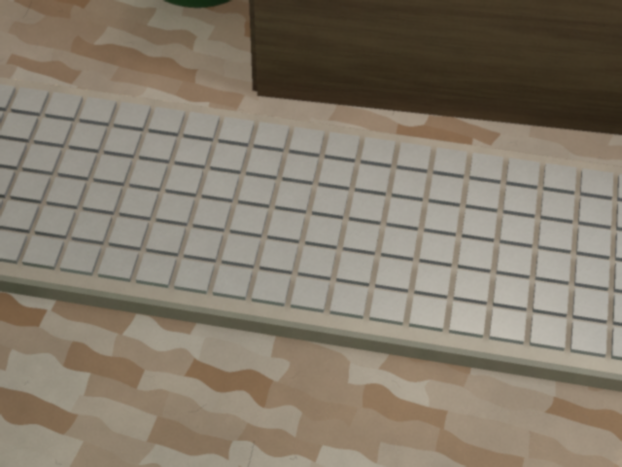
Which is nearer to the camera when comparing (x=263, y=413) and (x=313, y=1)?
(x=263, y=413)

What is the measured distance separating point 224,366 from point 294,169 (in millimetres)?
113

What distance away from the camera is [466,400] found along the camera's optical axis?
0.565 meters

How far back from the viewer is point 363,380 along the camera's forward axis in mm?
570

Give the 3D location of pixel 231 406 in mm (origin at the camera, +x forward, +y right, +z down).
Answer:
(561, -37, 80)

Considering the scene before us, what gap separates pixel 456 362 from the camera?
1.876 feet

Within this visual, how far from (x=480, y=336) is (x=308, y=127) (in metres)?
0.154

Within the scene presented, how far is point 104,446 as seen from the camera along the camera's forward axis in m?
0.548

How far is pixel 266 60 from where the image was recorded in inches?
25.77

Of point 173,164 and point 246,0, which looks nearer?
point 173,164

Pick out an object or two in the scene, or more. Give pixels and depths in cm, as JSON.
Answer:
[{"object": "keyboard", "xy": [313, 232], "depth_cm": 60.1}]

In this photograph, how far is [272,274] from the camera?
58.5 centimetres

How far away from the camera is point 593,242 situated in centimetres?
59.9

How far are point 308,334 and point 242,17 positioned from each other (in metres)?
0.229

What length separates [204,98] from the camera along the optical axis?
2.221 feet

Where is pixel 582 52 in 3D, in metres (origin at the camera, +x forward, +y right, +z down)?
(0.619, 0.139, -0.093)

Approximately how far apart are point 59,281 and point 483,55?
24.5 centimetres

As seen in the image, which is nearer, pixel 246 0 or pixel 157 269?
pixel 157 269
